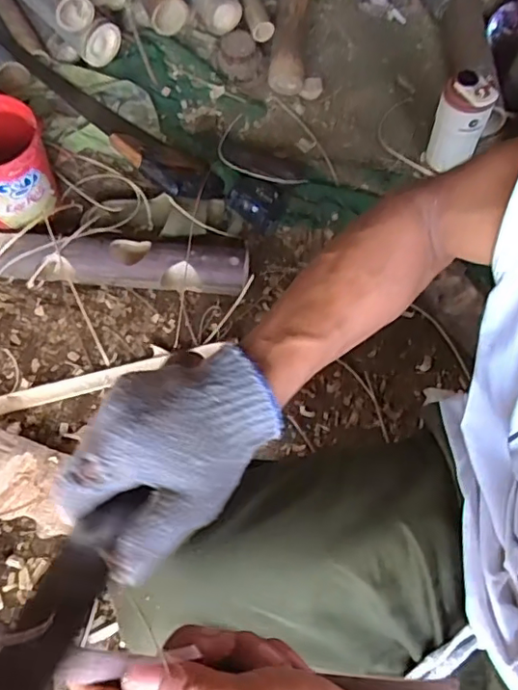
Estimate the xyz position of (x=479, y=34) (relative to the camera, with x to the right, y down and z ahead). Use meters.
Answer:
(0.418, -0.587, 1.098)

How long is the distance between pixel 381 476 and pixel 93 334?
0.52 m

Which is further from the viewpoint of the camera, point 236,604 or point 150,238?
point 150,238

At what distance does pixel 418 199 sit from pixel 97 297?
577 millimetres

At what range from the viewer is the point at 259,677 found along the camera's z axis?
24.5 centimetres

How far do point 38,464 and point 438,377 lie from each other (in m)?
0.57

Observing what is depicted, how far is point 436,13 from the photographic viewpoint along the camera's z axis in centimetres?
113.6

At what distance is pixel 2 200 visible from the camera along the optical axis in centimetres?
81.9

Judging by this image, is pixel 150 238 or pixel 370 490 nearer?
pixel 370 490

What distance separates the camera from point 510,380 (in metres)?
0.41

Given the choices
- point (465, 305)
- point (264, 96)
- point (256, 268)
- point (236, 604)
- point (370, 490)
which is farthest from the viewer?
point (264, 96)

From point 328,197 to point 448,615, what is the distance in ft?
2.18

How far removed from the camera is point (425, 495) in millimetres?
465

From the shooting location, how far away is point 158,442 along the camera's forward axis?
317mm

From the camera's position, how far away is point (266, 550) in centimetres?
40.7

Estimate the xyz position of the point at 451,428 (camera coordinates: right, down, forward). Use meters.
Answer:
(0.176, 0.076, 0.518)

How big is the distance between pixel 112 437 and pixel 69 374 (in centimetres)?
53.8

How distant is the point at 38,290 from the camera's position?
0.87 meters

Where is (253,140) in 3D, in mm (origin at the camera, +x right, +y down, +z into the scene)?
(-10, -356, 1006)

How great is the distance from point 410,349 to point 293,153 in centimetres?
40.0

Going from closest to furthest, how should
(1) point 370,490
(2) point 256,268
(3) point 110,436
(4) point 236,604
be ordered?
1. (3) point 110,436
2. (4) point 236,604
3. (1) point 370,490
4. (2) point 256,268

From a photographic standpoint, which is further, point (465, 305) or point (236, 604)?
point (465, 305)

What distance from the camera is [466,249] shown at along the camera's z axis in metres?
0.40
